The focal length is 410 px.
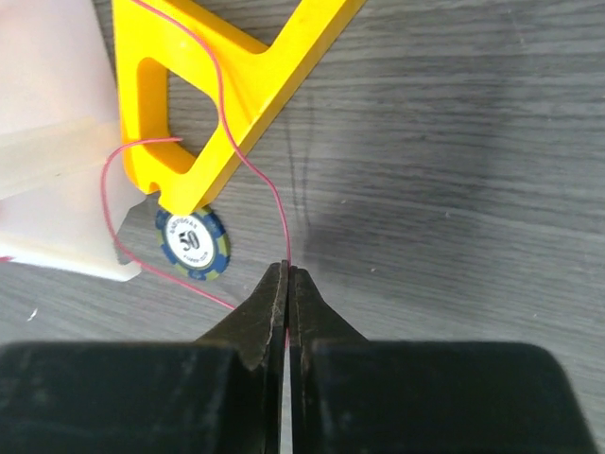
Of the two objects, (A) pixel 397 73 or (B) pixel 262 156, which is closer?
(A) pixel 397 73

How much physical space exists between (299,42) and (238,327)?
7.7 cm

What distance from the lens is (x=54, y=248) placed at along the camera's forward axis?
14.1 centimetres

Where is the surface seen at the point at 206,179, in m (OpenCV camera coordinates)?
(-0.034, -0.017, 0.145)

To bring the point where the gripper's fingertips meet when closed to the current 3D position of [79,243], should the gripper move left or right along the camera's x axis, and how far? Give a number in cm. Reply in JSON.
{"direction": "left", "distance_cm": 7.8}

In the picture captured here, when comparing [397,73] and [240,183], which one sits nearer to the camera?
[397,73]

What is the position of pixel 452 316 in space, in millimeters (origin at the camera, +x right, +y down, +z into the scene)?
(51, 30, 138)

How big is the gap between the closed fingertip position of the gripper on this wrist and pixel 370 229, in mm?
34

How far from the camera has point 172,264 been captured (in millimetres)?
191

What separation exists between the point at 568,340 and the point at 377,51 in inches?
4.07

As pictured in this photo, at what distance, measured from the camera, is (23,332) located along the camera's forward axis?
12.54 inches

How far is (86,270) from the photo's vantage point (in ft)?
0.515

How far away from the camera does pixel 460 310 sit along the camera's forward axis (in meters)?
0.136

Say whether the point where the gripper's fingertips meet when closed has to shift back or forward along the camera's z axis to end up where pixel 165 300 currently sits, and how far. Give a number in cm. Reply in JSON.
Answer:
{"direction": "forward", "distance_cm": 6.1}

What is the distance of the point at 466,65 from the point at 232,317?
8.8cm

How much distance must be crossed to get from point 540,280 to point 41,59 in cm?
17.6

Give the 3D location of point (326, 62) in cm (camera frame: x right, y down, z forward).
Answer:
(0.7, -5.0, 12.4)

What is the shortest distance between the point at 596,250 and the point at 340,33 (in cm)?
9.3

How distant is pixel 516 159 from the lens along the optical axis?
11.1 centimetres

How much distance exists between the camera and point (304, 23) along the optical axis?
108mm

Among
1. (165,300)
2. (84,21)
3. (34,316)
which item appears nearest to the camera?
(84,21)

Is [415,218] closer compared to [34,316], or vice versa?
[415,218]

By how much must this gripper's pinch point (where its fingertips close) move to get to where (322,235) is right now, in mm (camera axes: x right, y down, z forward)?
(13, -14, 0)

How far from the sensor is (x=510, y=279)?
0.124 metres

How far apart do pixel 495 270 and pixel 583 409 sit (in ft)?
0.177

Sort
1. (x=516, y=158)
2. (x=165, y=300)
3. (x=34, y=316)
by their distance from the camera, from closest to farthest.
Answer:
1. (x=516, y=158)
2. (x=165, y=300)
3. (x=34, y=316)

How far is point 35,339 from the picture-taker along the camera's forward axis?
31.1 centimetres
